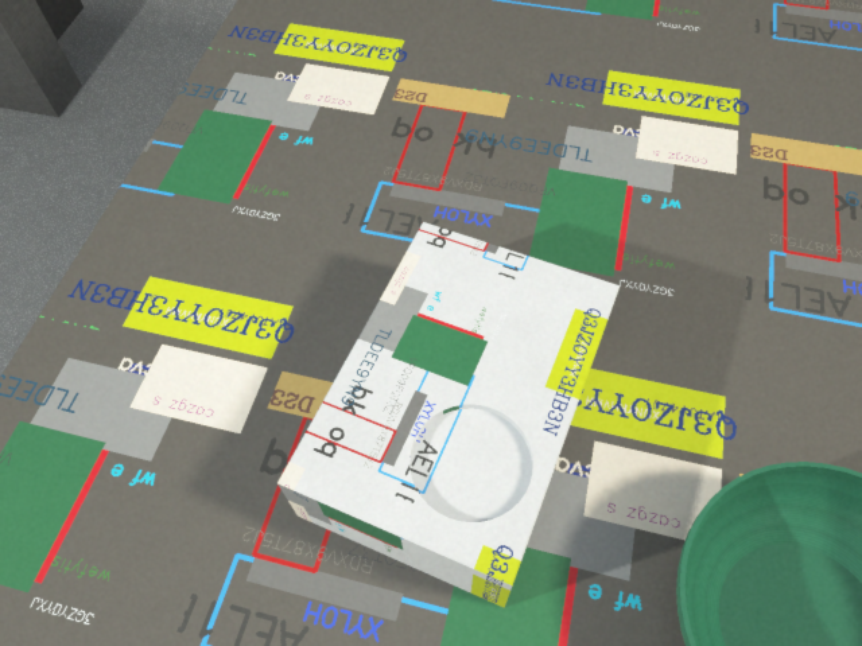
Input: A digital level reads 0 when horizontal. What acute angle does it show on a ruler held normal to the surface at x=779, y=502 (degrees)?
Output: 41
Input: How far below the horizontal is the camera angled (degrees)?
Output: 59
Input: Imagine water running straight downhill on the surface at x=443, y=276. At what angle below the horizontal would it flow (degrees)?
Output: 0
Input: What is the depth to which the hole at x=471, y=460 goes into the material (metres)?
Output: 0.004
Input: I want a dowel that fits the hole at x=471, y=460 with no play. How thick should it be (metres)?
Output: 0.041
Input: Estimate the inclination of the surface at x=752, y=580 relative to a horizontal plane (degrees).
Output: 0
